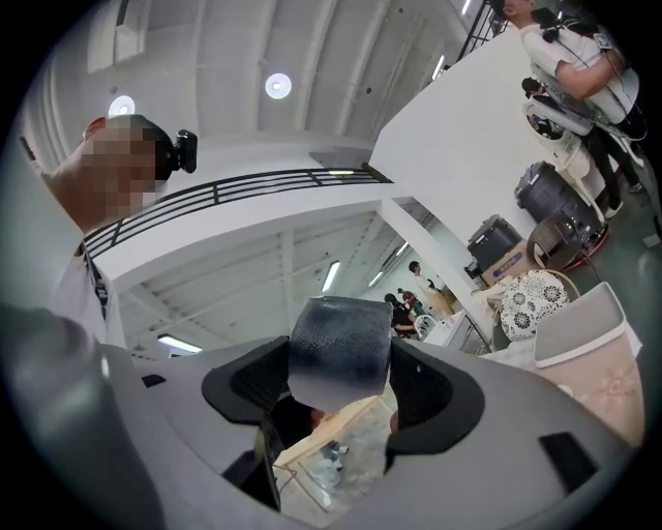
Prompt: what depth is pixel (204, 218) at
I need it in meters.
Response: approximately 1.093m

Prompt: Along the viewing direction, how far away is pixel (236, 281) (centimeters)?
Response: approximately 191.4cm

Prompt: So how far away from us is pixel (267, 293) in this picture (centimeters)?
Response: approximately 257.6cm

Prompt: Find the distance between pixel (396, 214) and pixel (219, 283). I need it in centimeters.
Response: approximately 255.0cm

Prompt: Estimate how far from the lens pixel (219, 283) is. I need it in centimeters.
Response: approximately 173.9cm

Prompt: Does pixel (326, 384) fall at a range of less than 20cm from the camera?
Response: yes

